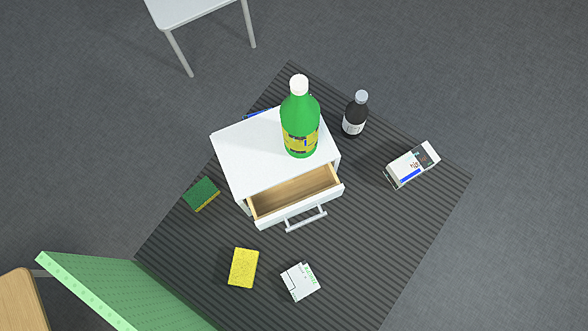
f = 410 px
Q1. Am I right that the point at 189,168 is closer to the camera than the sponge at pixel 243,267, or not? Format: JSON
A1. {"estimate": false}

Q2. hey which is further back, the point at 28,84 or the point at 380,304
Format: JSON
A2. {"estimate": "point at 28,84"}

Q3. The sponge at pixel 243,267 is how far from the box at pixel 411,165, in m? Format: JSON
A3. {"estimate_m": 0.51}

